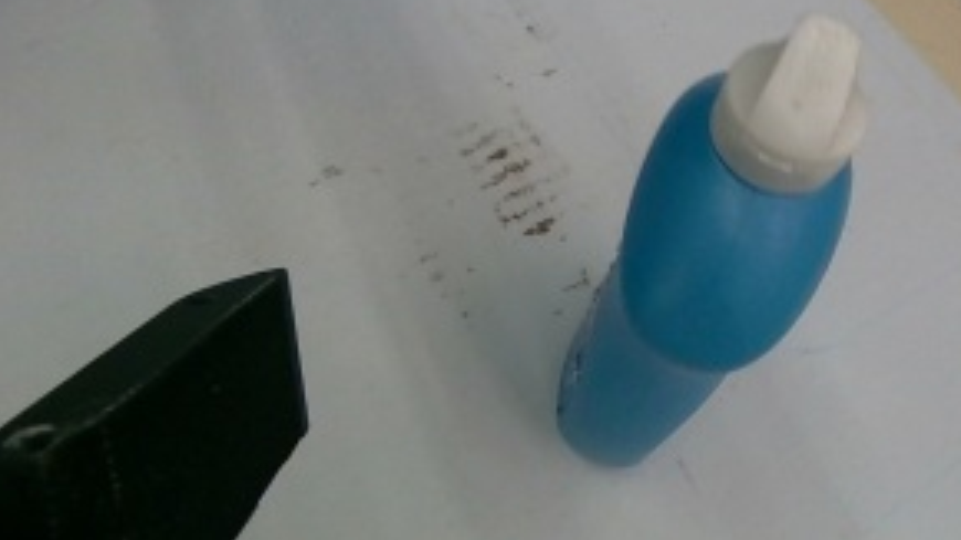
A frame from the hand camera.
[request] Width of the white cap please. Measure in centimetres. Answer in a sentence.
[reply] The white cap has a width of 4 centimetres.
[request] Give the 3D distance separating the bottle near <740, 200> and the white cap near <790, 110>. Measure in centimetres. Answer in a sentence.
[reply] As the crow flies, the bottle near <740, 200> to the white cap near <790, 110> is 2 centimetres.
[request] Before I do anything, I need to know how wide the bottle is. Measure in centimetres. Answer in a sentence.
[reply] Measured across, the bottle comes to 5 centimetres.
[request] Please report the distance between the lens and the bottle. Measure in centimetres. Answer in a sentence.
[reply] From the lens, the bottle is about 16 centimetres away.
[request] What is the depth value of the white cap? Measure in centimetres. Answer in a sentence.
[reply] The white cap has a depth from the camera of 15 centimetres.
